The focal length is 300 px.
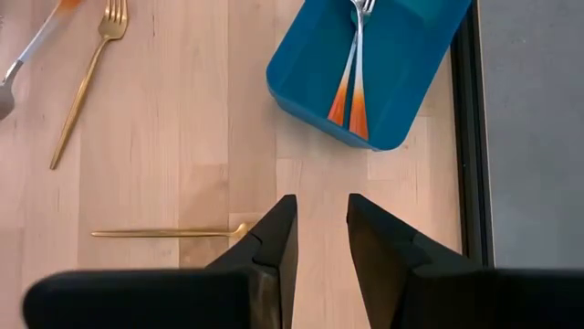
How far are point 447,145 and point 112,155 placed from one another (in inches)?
13.45

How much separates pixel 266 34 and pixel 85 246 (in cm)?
27.2

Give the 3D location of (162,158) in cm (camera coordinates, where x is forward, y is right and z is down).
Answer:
(28.8, -12.5, -0.4)

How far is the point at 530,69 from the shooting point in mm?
370

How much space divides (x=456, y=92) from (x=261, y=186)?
0.233 m

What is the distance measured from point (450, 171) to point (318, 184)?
14.3 centimetres

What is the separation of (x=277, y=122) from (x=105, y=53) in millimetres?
184

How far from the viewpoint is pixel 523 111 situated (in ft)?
1.193

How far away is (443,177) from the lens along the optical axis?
0.312m

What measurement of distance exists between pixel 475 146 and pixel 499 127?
0.253 feet

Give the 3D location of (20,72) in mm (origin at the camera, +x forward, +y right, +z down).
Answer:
(282, -260, -87)

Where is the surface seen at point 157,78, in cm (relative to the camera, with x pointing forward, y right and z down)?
(29.3, -13.3, -8.4)

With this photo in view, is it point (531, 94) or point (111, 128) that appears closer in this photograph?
point (111, 128)

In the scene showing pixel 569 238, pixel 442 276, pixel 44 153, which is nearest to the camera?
pixel 442 276

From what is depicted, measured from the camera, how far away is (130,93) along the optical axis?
29.0cm

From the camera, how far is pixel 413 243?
69 millimetres

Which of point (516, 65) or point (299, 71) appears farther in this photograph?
point (516, 65)

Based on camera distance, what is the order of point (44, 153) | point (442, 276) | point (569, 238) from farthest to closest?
point (569, 238) > point (44, 153) > point (442, 276)

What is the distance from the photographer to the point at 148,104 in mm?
291

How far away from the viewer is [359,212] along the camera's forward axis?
0.088 metres

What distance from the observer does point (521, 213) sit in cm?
34.6

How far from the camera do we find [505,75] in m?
0.361

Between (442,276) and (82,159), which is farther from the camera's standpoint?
(82,159)
